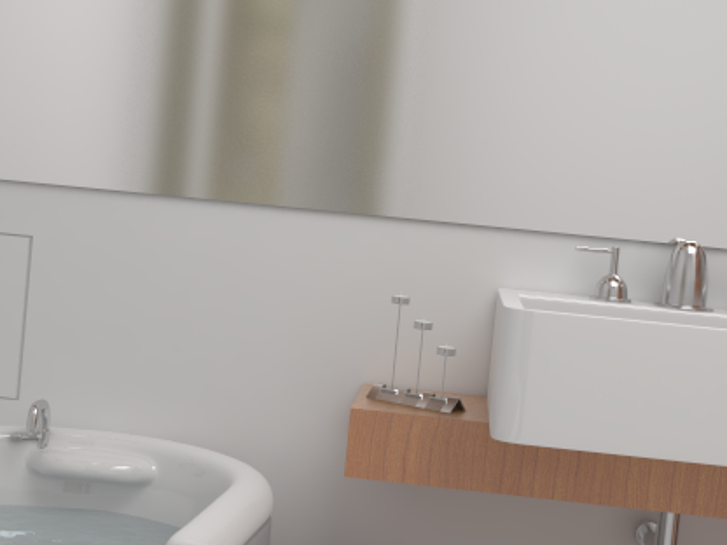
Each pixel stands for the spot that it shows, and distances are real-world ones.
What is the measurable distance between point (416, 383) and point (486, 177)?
1.49ft

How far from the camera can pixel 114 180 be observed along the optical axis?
3.08 meters

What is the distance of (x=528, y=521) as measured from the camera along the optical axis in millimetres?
3065

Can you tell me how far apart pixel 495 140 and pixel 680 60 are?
1.27 ft

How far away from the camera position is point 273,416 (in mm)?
3086

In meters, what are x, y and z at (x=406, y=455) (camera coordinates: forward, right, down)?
(2.71, 0.07, 0.32)

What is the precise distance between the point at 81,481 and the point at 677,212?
1.26m

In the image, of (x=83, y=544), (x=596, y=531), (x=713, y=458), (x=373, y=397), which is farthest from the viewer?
(x=596, y=531)

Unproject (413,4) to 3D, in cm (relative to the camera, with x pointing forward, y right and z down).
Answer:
(302, 10, -52)

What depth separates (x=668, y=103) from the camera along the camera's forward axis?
118 inches

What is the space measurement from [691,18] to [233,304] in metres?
1.05

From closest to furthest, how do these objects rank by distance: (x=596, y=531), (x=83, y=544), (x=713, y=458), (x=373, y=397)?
(x=713, y=458)
(x=83, y=544)
(x=373, y=397)
(x=596, y=531)

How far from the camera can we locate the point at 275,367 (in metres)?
3.08

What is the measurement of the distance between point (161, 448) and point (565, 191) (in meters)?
0.93

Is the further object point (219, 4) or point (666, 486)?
point (219, 4)

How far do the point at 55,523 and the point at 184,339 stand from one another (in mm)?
467

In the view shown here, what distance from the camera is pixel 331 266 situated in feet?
10.1

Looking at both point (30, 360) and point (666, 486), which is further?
point (30, 360)

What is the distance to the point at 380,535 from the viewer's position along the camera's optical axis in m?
3.08

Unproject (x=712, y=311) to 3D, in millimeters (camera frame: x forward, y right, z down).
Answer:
(2919, 653, 73)

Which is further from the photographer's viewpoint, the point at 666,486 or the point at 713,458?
the point at 666,486

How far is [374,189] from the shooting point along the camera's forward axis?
3045 mm

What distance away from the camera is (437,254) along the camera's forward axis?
305 cm
